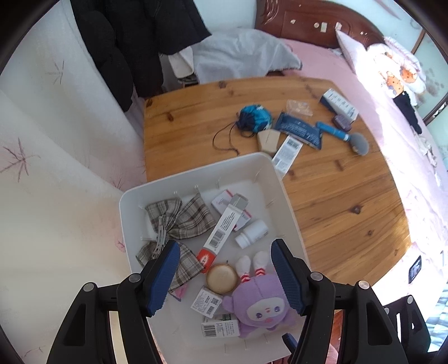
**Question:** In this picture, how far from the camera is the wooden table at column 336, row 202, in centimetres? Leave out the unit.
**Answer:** 36

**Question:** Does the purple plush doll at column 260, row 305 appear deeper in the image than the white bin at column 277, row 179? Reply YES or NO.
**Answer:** NO

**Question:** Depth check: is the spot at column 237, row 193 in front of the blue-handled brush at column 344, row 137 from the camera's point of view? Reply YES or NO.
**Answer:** YES

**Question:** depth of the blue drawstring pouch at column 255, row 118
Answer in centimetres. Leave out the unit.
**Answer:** 37

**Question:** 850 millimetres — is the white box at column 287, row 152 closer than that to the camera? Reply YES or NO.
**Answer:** YES

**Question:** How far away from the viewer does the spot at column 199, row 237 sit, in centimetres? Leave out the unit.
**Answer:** 32

